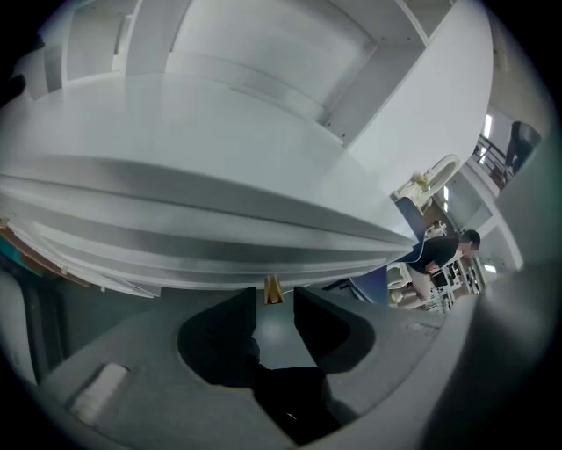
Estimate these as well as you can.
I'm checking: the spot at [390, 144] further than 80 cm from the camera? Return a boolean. false
